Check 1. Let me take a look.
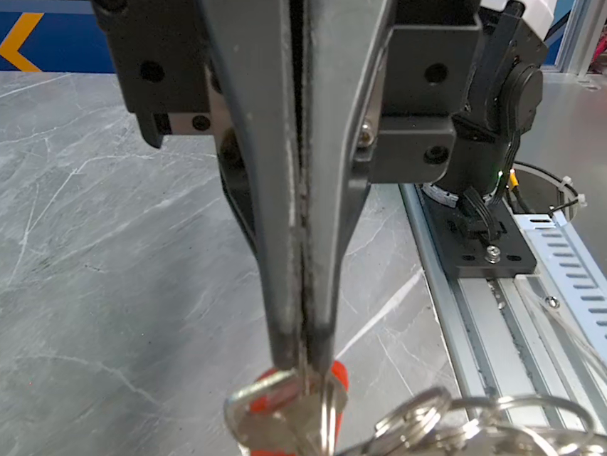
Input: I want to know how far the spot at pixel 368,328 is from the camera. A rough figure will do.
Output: 31 centimetres.
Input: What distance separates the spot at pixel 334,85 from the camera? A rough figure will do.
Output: 9 centimetres.
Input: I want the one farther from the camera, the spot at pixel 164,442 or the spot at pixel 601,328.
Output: The spot at pixel 601,328.
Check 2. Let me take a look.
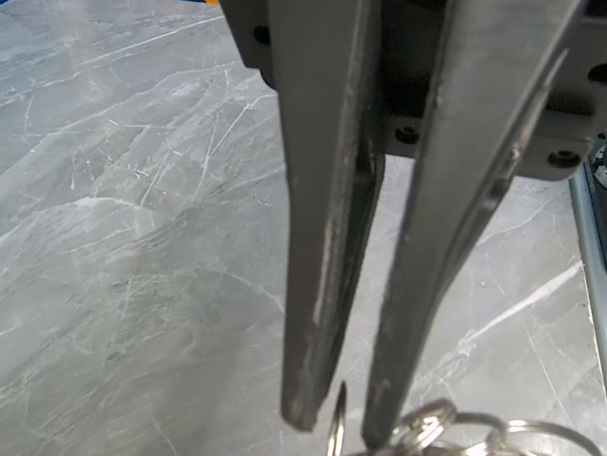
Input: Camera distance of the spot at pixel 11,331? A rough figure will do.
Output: 30 centimetres.
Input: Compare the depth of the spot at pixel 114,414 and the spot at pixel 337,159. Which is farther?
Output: The spot at pixel 114,414.
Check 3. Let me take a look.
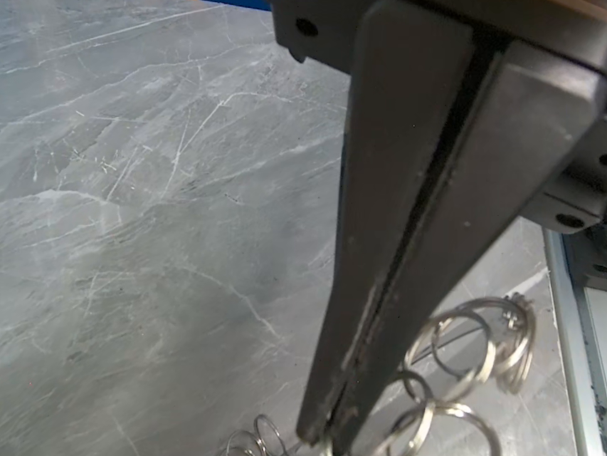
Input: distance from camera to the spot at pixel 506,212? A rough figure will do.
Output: 8 centimetres.
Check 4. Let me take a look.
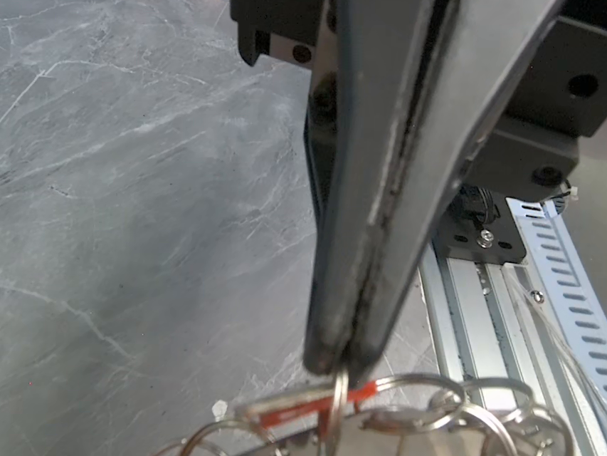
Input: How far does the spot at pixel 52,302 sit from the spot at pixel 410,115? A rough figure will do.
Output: 24 centimetres.
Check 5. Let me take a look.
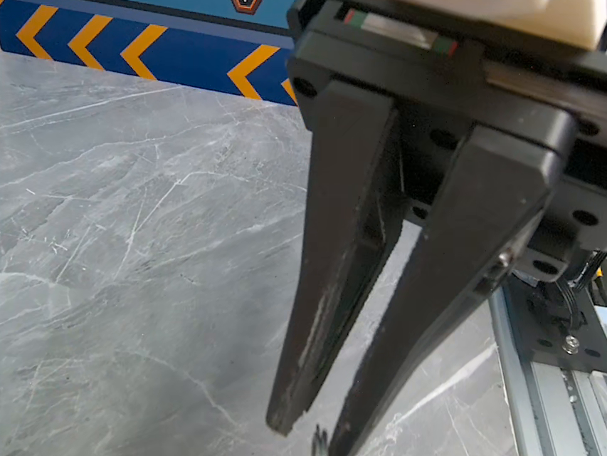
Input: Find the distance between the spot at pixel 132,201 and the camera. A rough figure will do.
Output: 44 centimetres.
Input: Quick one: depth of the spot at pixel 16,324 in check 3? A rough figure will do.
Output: 29 centimetres.
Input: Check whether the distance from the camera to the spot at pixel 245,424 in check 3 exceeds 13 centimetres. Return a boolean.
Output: True
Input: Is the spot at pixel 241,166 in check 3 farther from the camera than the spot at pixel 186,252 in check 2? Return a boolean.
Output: True
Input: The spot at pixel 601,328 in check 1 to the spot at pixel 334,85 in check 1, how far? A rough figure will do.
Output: 31 centimetres.
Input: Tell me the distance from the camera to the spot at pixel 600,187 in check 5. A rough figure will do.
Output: 12 centimetres.
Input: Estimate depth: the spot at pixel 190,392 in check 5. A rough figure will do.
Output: 30 centimetres.
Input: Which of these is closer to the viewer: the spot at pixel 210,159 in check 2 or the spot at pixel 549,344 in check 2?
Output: The spot at pixel 549,344 in check 2.
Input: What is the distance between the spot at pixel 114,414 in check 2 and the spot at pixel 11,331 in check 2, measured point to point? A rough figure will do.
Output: 9 centimetres.
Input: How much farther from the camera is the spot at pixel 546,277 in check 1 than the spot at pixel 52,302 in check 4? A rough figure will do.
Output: 9 centimetres.
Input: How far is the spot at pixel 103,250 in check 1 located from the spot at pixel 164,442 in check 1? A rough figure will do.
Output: 16 centimetres.
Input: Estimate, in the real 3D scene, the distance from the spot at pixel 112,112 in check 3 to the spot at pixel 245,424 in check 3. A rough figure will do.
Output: 31 centimetres.
